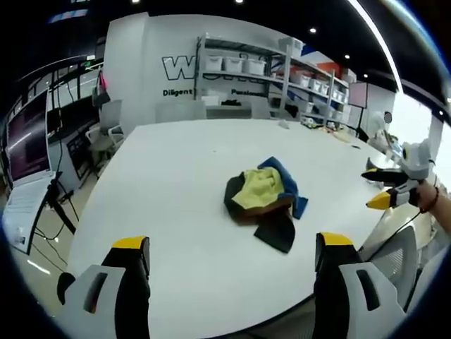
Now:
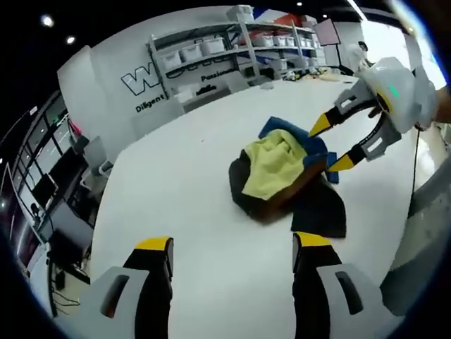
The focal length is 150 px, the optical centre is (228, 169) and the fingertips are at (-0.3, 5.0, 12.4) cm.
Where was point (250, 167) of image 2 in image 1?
[243, 185]
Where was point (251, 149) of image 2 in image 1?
[248, 174]
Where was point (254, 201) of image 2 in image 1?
[237, 207]
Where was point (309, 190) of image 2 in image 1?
[275, 215]
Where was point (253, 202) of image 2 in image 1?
[236, 207]
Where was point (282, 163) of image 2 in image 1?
[265, 191]
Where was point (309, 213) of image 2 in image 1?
[269, 229]
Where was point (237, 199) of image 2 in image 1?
[227, 201]
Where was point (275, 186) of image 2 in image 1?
[254, 202]
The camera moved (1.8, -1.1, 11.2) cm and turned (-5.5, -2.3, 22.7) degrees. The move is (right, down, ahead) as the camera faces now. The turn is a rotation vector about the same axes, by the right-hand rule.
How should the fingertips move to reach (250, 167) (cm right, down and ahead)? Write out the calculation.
In image 1: (243, 185)
Lens distortion: small
Corrected for the turn = (243, 185) rotated by (5.5, 2.3, -22.7) degrees = (251, 163)
Shift in y = 163 - 167 = -4 px, too small to triangulate
Estimated depth ~ 26.3 cm
Right of the camera = (x - centre x) * depth / focal length = (250 - 228) * 26.3 / 150 = 3.9 cm
Down from the camera = (y - centre y) * depth / focal length = (167 - 169) * 26.3 / 150 = -0.4 cm
Offset = (right, down, depth) - fingertips = (3.9, -0.4, 26.3) - (-0.3, 5.0, 12.4) = (4.2, -5.4, 13.9) cm
Between the fingers? no
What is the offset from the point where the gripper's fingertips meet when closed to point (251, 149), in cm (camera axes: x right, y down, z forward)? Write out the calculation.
In image 1: (248, 174)
Lens distortion: small
Corrected for the turn = (248, 174) rotated by (5.5, 2.3, -22.7) degrees = (252, 151)
Shift in y = 151 - 149 = 2 px, too small to triangulate
Estimated depth ~ 28.6 cm
Right of the camera = (x - centre x) * depth / focal length = (251 - 228) * 28.6 / 150 = 4.4 cm
Down from the camera = (y - centre y) * depth / focal length = (149 - 169) * 28.6 / 150 = -3.8 cm
Offset = (right, down, depth) - fingertips = (4.4, -3.8, 28.6) - (-0.3, 5.0, 12.4) = (4.7, -8.8, 16.2) cm
Between the fingers? no
